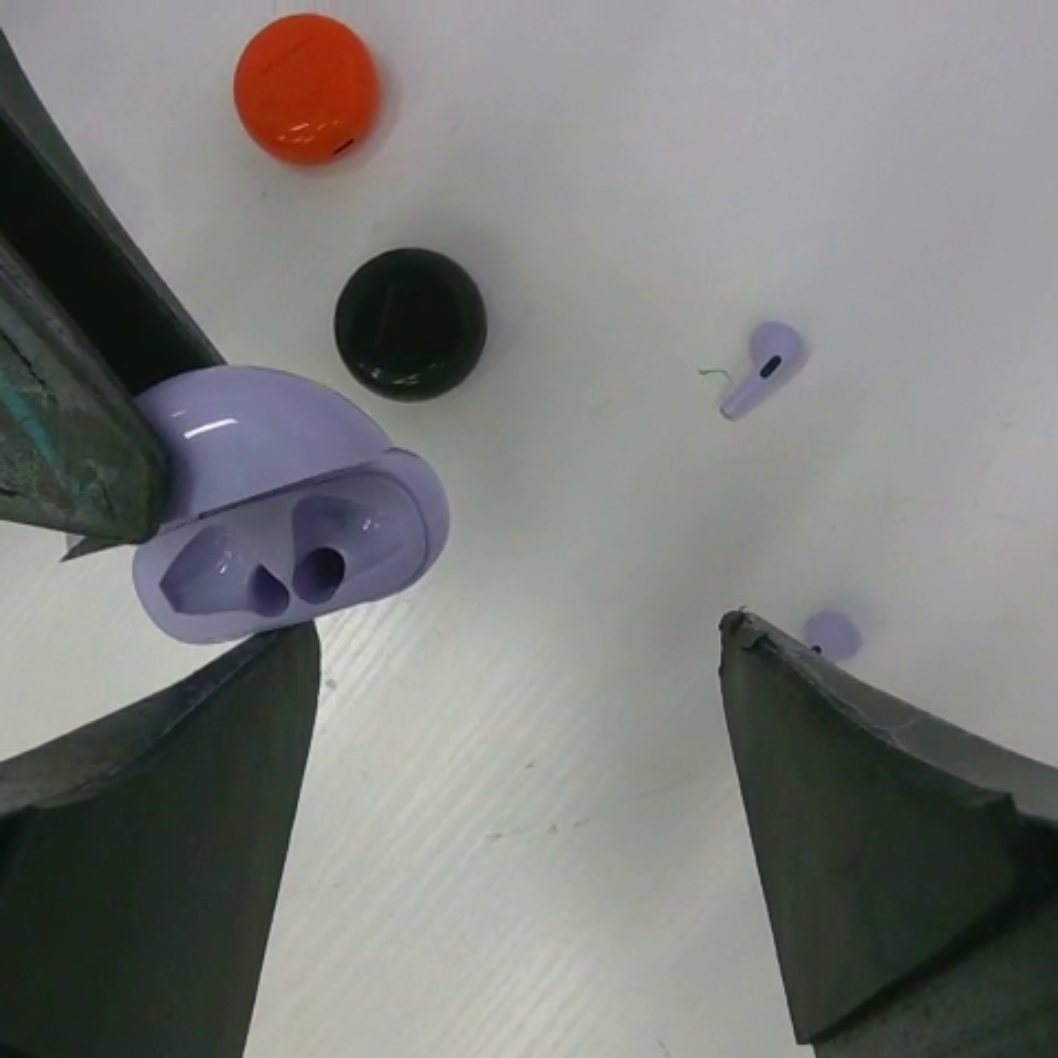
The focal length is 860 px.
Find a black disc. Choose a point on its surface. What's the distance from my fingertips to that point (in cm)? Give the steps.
Where the fingertips would meet: pixel (518, 629), depth: about 14.9 cm
Black disc: pixel (408, 320), depth: about 26.7 cm
Forward = object depth - fingertip depth = 26.7 - 14.9 = 11.8 cm
Right of the fingertips: about -3.5 cm
Down from the fingertips: about -8.2 cm
Distance = sqrt(forward^2 + right^2 + down^2) = sqrt(11.8^2 + (-3.5)^2 + (-8.2)^2) = 14.8 cm
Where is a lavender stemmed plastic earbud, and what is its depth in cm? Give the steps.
Pixel: (776, 347)
Edges: (721, 406), (795, 331)
Apparent size = sqrt((795 - 721)^2 + (406 - 331)^2) = 105 px
Physical size: about 3.1 cm
Depth = focal length * physical size / apparent size = 860 * 3.1 / 105 = 25.4 cm
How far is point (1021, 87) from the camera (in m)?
0.27
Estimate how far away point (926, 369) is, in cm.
26.3
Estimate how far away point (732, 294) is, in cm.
27.3
